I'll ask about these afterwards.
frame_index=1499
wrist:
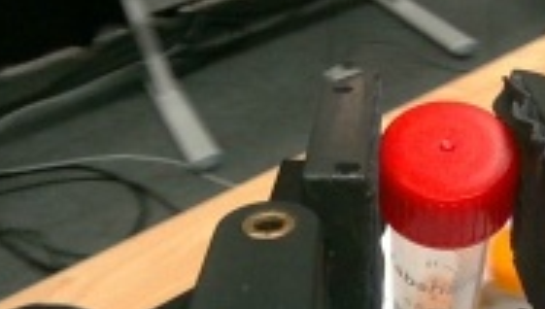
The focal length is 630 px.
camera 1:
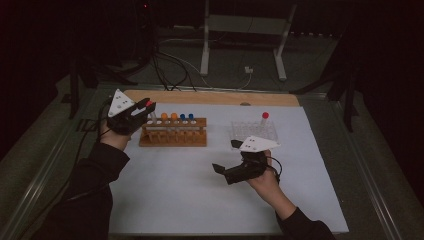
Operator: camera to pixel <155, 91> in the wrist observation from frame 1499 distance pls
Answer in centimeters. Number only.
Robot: 180
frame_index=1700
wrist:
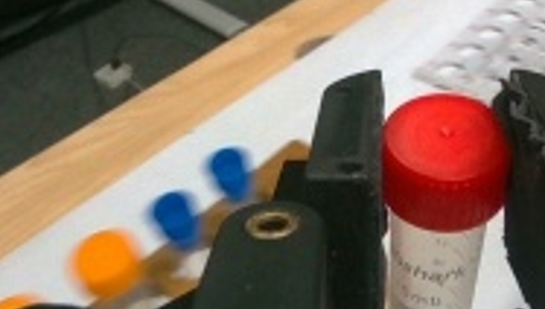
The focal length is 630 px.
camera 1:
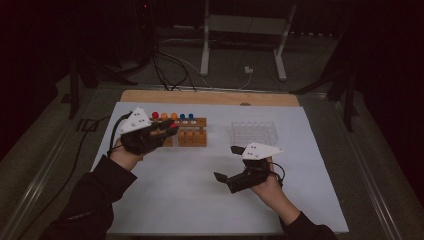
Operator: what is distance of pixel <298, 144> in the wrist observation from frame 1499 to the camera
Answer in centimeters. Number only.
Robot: 150
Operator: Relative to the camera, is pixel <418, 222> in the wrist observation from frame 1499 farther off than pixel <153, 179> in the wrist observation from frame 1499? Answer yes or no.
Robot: No.
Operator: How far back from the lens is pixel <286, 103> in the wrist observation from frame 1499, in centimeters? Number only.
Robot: 165
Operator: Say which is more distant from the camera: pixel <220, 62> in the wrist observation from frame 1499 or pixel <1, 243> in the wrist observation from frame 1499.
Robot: pixel <220, 62> in the wrist observation from frame 1499
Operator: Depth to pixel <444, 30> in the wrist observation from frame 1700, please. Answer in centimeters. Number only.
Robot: 52
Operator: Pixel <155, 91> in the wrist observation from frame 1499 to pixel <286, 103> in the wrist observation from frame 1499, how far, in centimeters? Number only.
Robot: 38
